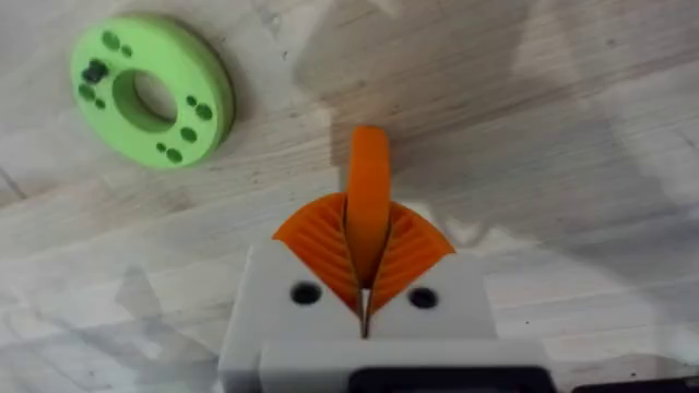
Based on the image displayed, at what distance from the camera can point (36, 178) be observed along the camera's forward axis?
29.2cm

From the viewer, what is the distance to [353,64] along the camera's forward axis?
0.727 feet

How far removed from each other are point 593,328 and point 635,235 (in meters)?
0.081

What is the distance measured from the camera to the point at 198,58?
21.4 centimetres

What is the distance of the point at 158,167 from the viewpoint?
249 millimetres

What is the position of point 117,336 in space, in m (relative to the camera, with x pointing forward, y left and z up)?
(0.368, 0.219, -0.135)

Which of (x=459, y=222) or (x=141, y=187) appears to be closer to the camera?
(x=459, y=222)

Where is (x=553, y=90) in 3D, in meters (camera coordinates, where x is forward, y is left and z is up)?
(0.213, -0.106, 0.054)

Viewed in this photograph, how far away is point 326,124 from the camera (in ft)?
0.789

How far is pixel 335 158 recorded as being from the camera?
9.86 inches

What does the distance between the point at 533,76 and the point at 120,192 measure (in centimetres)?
28.1

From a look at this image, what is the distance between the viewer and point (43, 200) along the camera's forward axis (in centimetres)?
30.2

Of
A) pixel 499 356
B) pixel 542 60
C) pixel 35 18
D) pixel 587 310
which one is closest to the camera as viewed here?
pixel 499 356

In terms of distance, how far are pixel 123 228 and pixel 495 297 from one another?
0.280m

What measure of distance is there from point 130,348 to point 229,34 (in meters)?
0.313

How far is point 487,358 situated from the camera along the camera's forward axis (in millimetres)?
107

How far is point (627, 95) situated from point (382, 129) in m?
0.130

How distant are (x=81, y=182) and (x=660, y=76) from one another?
367 millimetres

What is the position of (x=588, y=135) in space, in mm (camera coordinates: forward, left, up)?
(222, -130, 31)

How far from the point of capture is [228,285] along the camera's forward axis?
31.6cm

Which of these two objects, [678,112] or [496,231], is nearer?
[678,112]

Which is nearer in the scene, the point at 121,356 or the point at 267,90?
the point at 267,90

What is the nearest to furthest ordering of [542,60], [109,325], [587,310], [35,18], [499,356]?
[499,356] → [542,60] → [35,18] → [587,310] → [109,325]
